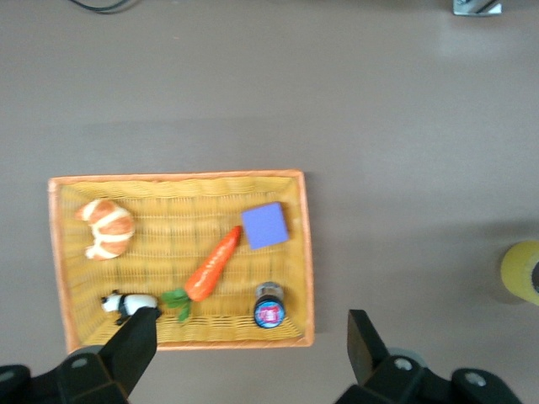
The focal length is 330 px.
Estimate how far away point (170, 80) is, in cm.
55.4
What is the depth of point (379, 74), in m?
0.56
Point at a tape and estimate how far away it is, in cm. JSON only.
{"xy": [521, 272], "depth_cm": 53.9}
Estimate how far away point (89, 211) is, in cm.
51.6
